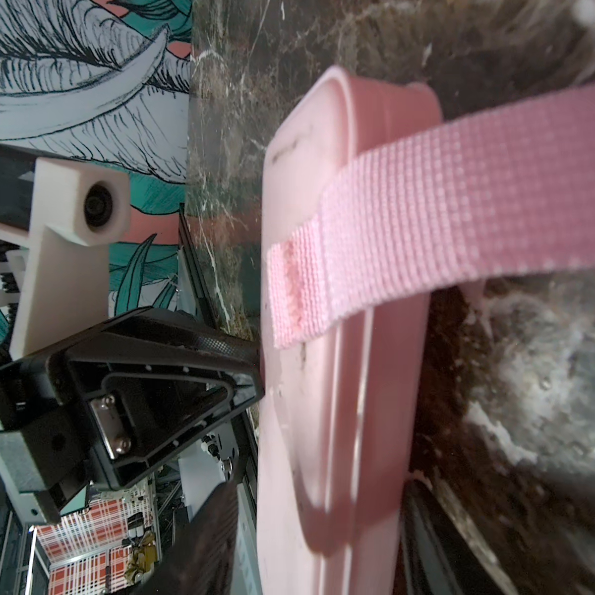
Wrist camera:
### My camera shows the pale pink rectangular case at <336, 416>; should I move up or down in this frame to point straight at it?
Up.

